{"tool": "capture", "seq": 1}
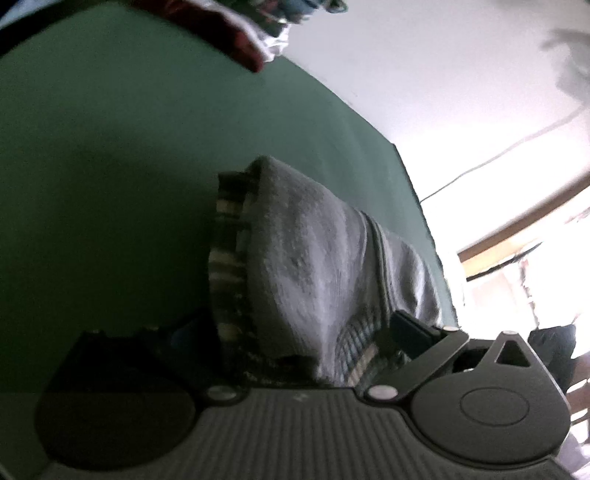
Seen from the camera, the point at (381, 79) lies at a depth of 569 mm.
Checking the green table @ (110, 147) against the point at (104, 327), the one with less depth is the point at (104, 327).
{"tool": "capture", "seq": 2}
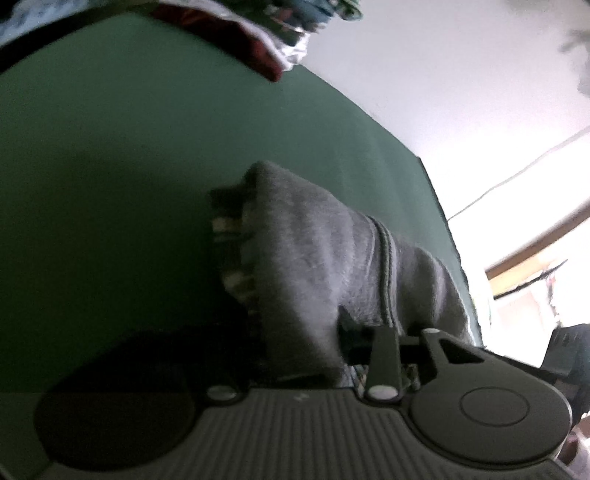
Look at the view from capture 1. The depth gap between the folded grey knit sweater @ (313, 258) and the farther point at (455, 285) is 862 mm.
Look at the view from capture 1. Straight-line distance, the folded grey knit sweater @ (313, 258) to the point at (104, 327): 122 mm.
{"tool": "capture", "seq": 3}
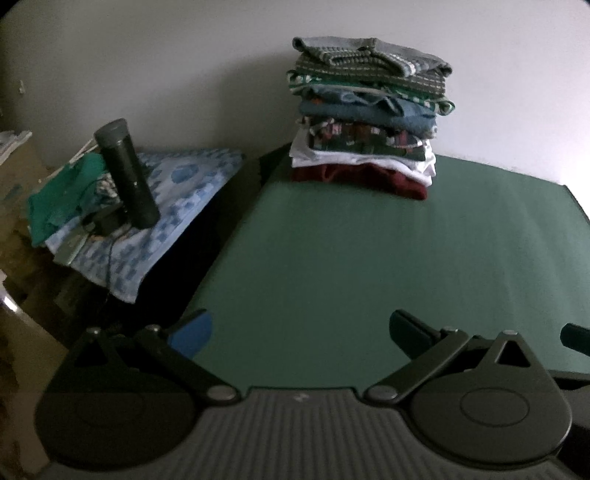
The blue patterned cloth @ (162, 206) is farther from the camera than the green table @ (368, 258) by 137 mm.
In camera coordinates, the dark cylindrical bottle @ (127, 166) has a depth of 367 mm.
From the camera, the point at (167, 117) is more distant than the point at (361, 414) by 608 mm.
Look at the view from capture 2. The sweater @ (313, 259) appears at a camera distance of 125 mm.
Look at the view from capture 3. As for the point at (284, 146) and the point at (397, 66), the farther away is the point at (284, 146).
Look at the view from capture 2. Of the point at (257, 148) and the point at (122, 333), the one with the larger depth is the point at (257, 148).
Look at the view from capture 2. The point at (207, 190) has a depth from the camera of 195 mm.
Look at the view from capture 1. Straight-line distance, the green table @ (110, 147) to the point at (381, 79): 631 mm.
